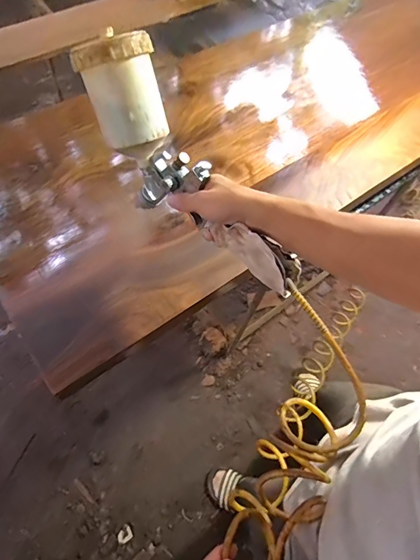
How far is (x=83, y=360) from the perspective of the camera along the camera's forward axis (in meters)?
0.578

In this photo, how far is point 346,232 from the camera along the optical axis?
38.9 cm

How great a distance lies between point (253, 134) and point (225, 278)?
38.3 cm

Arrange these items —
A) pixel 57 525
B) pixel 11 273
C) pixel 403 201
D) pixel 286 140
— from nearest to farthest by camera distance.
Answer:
pixel 11 273 → pixel 286 140 → pixel 57 525 → pixel 403 201

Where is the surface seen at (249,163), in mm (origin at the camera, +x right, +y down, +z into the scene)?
(82, -247, 789)

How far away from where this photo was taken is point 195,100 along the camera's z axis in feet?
2.813

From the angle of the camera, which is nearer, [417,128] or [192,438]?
[417,128]

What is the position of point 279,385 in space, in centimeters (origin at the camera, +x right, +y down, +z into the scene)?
(28.0, 42.6, 150.8)

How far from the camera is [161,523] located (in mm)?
1253

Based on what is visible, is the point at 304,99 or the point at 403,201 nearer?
the point at 304,99

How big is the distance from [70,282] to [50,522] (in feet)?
3.365

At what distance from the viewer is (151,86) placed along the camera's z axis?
46.7 centimetres

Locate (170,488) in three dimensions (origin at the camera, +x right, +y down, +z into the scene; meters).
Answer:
(-0.137, 0.726, 1.305)

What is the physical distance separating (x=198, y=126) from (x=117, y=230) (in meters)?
0.324

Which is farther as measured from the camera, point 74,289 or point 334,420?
point 334,420

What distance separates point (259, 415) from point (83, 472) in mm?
661

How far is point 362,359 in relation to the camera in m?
1.620

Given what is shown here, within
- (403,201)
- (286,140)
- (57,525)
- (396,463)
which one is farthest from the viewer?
(403,201)

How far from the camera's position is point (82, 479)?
128.6 centimetres

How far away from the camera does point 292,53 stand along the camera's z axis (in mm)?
898

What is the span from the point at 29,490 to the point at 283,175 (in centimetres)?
131.0

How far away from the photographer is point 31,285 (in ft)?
2.064

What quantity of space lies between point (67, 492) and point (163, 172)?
1233mm
